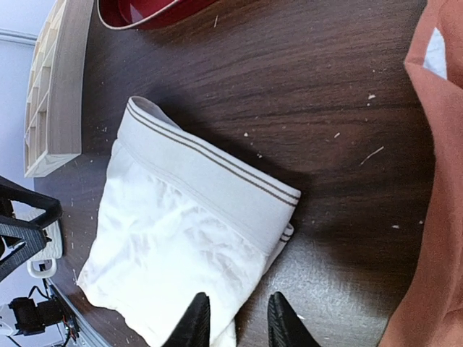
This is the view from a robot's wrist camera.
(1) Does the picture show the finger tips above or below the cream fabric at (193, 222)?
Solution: below
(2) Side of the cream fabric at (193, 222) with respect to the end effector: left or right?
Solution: left
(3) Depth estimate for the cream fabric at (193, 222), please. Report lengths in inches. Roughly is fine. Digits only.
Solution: 6
